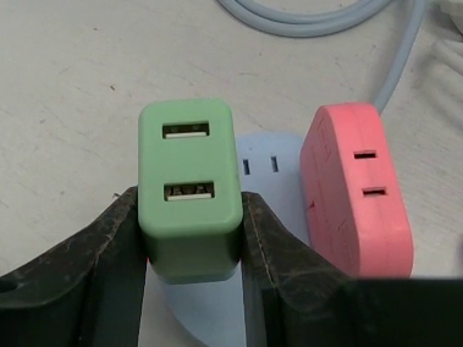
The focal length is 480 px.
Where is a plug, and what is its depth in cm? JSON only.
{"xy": [191, 211], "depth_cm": 11.6}
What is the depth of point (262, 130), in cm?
25.6
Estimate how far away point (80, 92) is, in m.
0.277
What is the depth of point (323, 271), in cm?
8.3
